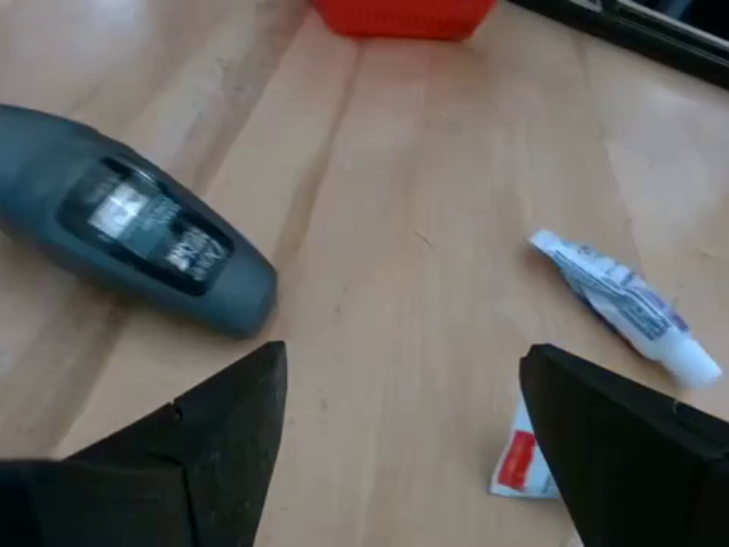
Compared with the jaws, the dark grey oblong bottle @ 64,187 is off to the left.
The approach-axis offset between the TCP and the dark grey oblong bottle @ 64,187 is 0.052 metres.
In the wrist camera image, the vertical offset of the dark grey oblong bottle @ 64,187 from the gripper's pointing line is 0.029 metres up.
